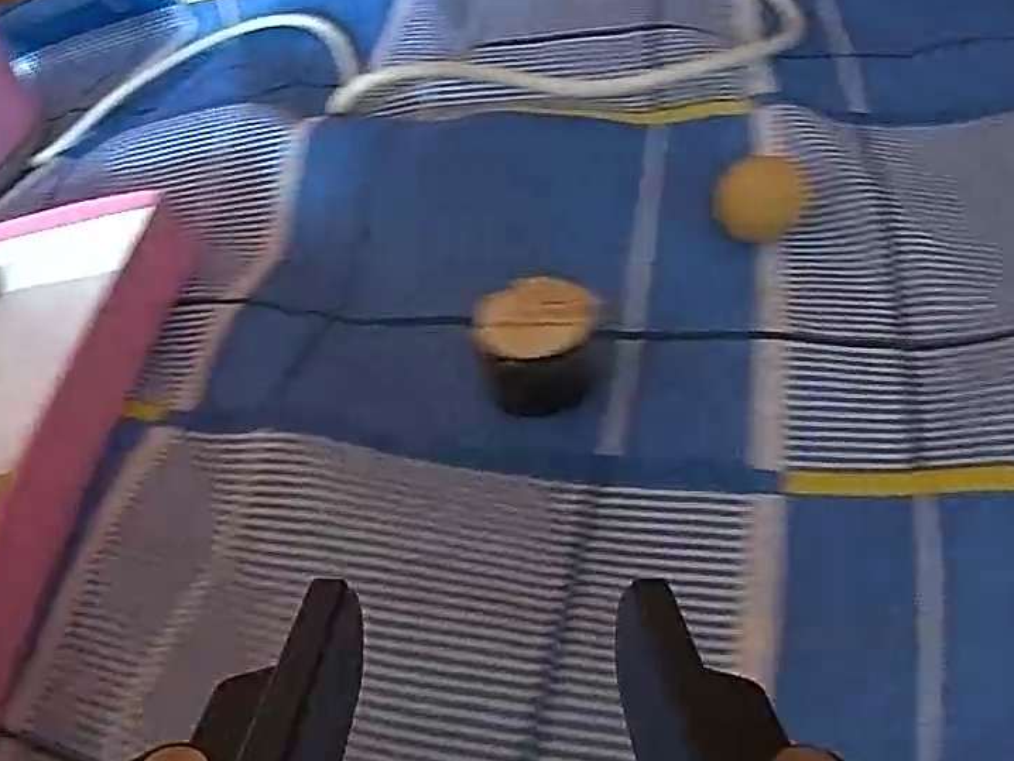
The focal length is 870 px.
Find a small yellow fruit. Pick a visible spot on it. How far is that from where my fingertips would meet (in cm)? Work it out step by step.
Where the fingertips would meet: at (494, 607), depth ≈ 12.9 cm
Small yellow fruit: at (761, 198), depth ≈ 24.6 cm
Ahead = object depth - fingertip depth = 24.6 - 12.9 = 11.7 cm
Right of the fingertips ≈ 8.0 cm
Down from the fingertips ≈ -8.7 cm
Straight-line distance = √(ahead² + right² + down²) = √(11.7² + 8.0² + (-8.7)²) = 16.6 cm
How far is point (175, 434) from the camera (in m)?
0.246
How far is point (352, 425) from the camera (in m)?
0.235
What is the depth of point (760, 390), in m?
0.216
